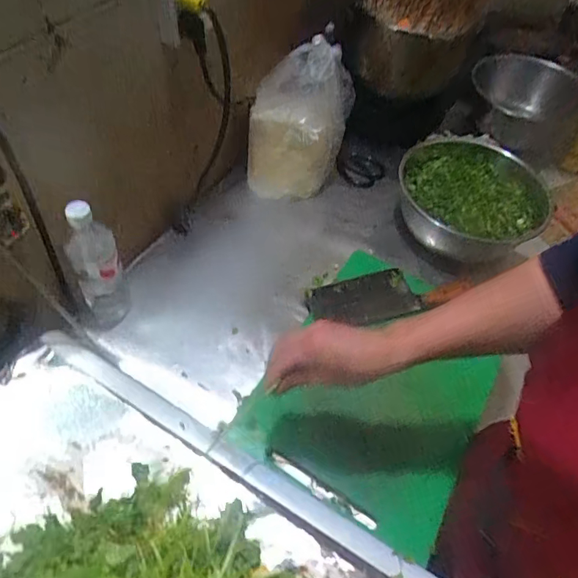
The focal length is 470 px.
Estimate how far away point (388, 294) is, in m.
0.865
